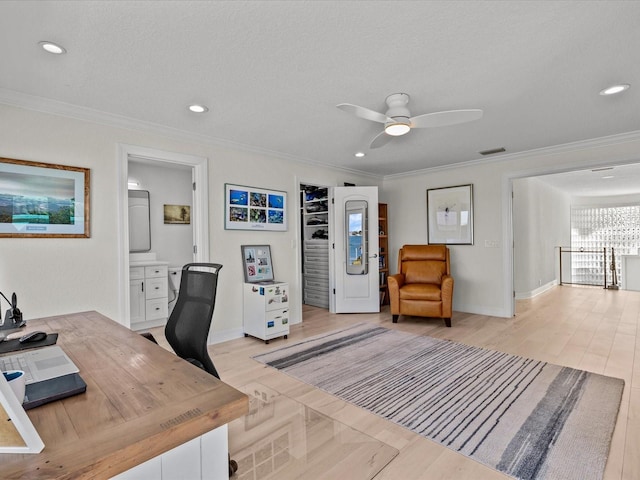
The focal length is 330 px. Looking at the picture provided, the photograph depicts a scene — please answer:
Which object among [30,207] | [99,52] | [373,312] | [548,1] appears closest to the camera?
[548,1]

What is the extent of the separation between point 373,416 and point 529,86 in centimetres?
264

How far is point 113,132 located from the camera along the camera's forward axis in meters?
3.04

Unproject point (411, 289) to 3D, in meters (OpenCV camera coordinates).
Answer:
(1.22, 0.66, 4.43)

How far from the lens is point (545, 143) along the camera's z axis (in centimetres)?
402

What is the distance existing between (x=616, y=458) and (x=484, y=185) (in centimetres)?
383

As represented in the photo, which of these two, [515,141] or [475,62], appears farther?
[515,141]

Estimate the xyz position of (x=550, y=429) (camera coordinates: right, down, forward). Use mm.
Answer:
(1386, 1140, 1997)

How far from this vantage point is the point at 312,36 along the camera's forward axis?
1.87 metres

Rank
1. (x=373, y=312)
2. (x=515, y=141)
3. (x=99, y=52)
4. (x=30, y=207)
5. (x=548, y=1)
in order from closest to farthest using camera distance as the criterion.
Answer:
1. (x=548, y=1)
2. (x=99, y=52)
3. (x=30, y=207)
4. (x=515, y=141)
5. (x=373, y=312)

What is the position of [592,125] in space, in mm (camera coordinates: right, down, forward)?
(2787, -1171, 3396)

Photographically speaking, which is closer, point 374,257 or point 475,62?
point 475,62

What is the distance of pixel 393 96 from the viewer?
2.58 metres

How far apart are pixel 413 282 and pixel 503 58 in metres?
3.31

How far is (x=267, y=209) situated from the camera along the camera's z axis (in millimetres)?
4266

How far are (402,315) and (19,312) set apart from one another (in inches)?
165

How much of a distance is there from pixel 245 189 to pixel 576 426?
362 centimetres

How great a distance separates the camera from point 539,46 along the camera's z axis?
1.98 meters

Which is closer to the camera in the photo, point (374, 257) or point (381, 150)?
point (381, 150)

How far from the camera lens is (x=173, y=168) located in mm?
5074

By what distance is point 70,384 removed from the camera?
3.08ft

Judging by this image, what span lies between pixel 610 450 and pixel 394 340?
2.08 metres

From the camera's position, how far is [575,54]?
2.06 meters
